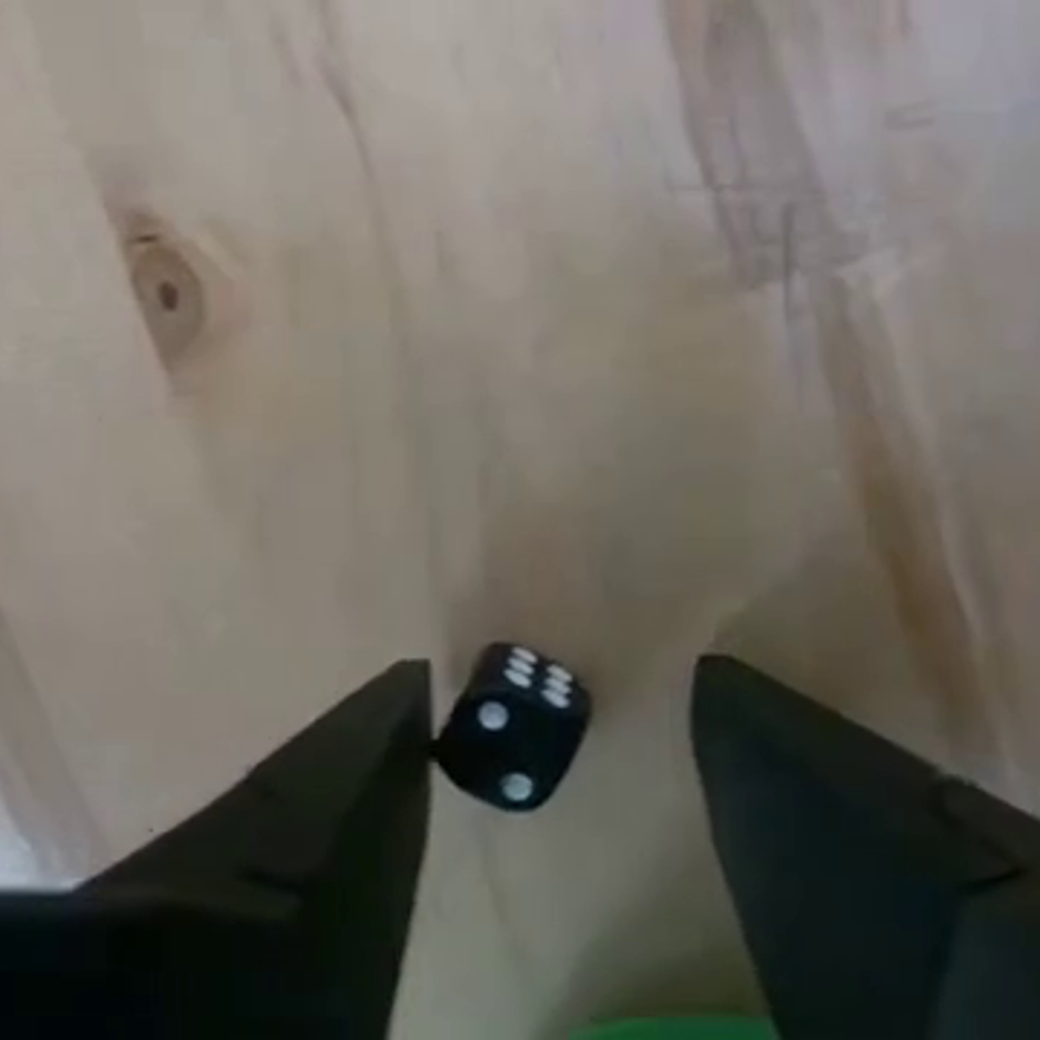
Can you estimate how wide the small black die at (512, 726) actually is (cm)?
1.3 cm.
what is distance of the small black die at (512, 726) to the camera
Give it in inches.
3.8 in.
